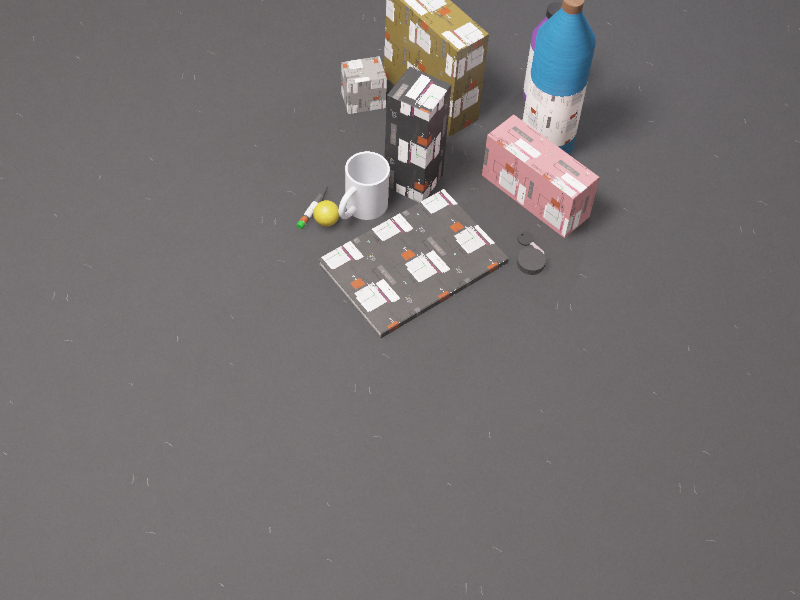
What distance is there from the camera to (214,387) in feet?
6.22

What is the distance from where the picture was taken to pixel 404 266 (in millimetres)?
2010

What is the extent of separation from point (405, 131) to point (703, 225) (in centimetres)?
49.6

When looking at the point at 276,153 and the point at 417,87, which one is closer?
the point at 417,87

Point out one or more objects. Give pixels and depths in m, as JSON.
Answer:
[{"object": "cap", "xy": [531, 261], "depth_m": 2.025}, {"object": "box", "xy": [539, 175], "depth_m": 2.014}]

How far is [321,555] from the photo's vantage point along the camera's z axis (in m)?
1.76

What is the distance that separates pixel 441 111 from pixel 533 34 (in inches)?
10.03

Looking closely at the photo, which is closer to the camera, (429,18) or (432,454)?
(432,454)

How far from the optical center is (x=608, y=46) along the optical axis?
90.67 inches

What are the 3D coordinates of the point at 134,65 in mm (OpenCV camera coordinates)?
(-443, -391, 2238)

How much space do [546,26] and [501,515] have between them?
71.4cm

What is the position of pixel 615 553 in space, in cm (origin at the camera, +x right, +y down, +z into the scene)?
(28.5, 33.5, 177.5)

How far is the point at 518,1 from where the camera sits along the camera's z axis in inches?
92.82

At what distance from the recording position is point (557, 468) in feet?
6.04

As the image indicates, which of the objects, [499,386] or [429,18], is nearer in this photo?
[499,386]

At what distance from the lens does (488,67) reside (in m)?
2.27

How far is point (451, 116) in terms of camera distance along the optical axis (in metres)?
2.13

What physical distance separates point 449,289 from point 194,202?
0.42 m
